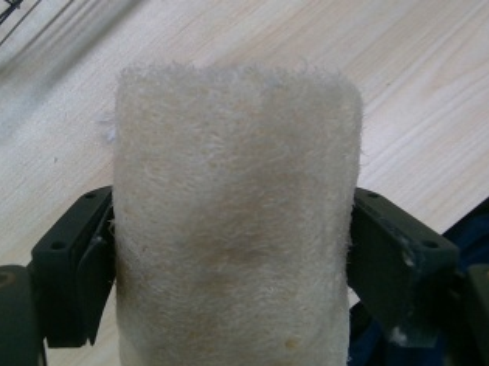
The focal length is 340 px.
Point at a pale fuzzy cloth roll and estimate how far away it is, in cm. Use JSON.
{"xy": [235, 174], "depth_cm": 6.8}
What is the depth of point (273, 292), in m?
0.07
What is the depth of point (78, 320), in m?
0.07
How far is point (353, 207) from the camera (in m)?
0.09
